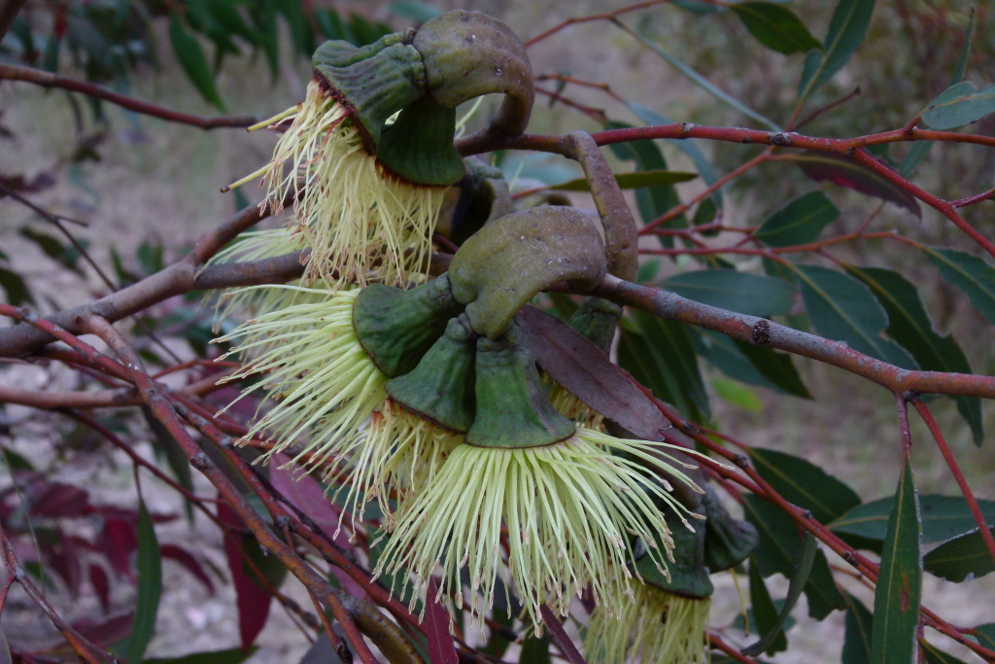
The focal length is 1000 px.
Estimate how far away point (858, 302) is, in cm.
27.1
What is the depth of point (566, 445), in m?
0.185
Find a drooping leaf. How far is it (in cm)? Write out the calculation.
Pixel: (919, 333)
Edge pixels: (872, 267), (983, 437)
Size in pixels = sqrt((983 - 872)^2 + (437 - 267)^2) = 203 px
True size: about 5.7 cm
Distance from the camera = focal length * true size / size in pixels = 1000 * 5.7 / 203 = 28.1 cm
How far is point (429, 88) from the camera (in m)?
0.193
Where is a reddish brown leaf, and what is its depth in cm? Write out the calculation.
Pixel: (589, 374)
Edge pixels: (520, 313), (659, 434)
Size in pixels = sqrt((659 - 520)^2 + (434 - 313)^2) = 184 px
True size: about 3.5 cm
Distance from the camera = focal length * true size / size in pixels = 1000 * 3.5 / 184 = 19.0 cm
